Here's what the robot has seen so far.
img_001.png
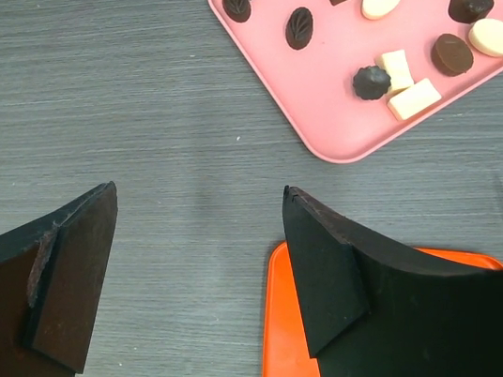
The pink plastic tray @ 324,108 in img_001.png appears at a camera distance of 32.4 cm.
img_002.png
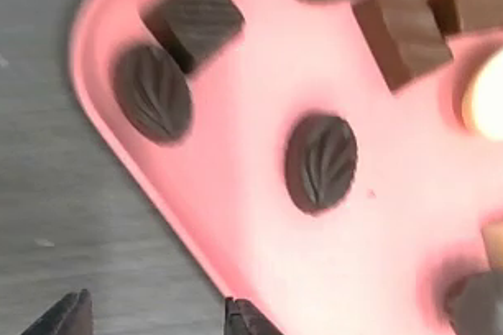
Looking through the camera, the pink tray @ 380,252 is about 24.2 cm away.
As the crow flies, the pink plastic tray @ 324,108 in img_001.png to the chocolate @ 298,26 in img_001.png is 7.6 cm.
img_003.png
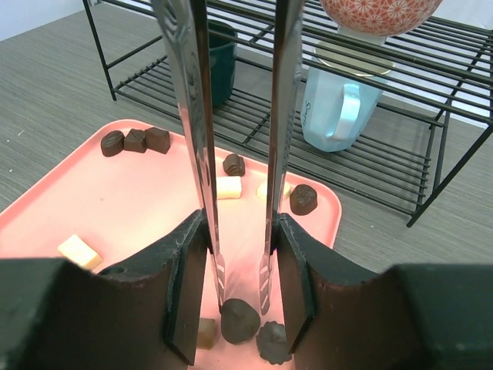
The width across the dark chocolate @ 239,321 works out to 3.0 cm.
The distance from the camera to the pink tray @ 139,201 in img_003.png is 32.0 cm.
